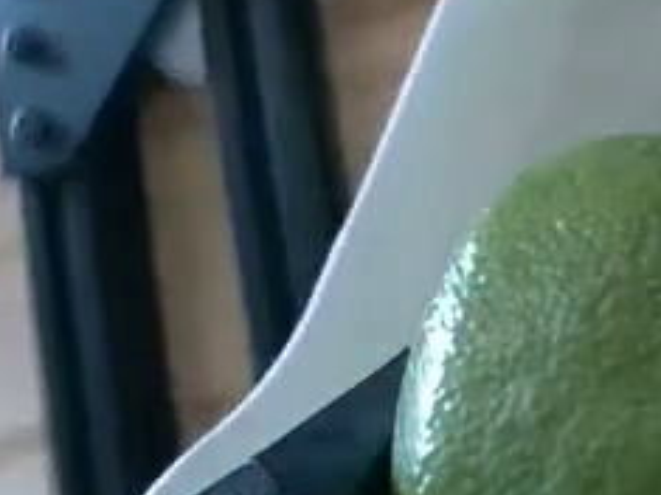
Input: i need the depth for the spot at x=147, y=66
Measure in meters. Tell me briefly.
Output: The spot at x=147, y=66 sits 0.229 meters from the camera.
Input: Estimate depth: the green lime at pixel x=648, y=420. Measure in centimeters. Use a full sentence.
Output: The green lime at pixel x=648, y=420 appears at a camera distance of 6.3 centimeters.
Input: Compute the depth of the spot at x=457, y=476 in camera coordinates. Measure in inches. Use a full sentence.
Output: In camera coordinates, the spot at x=457, y=476 has a depth of 2.7 inches.
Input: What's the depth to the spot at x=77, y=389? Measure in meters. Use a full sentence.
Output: The camera sees the spot at x=77, y=389 at a depth of 0.227 meters.
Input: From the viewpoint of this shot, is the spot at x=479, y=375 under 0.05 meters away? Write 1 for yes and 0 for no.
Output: 0
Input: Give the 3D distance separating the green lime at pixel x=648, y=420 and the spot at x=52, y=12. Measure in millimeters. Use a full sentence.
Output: As the crow flies, the green lime at pixel x=648, y=420 to the spot at x=52, y=12 is 201 millimeters.
